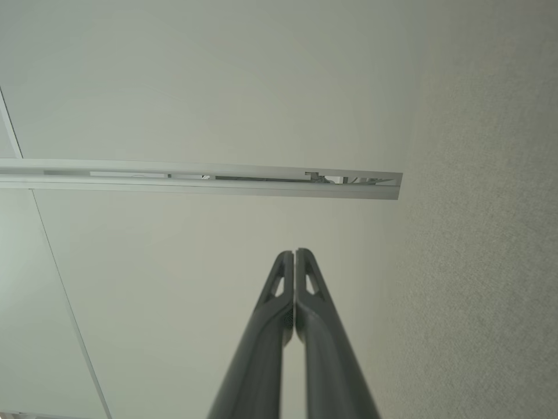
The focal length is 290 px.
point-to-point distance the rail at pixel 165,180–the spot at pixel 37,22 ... 42.3 cm.
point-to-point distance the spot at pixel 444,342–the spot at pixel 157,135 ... 71.2 cm.
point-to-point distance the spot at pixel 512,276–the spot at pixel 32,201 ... 99.6 cm.
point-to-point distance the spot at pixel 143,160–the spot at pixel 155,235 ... 19.6 cm.
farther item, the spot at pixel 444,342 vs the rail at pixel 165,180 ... The rail at pixel 165,180.
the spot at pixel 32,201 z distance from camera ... 76.9 cm.
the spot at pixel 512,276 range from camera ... 17.0 cm.
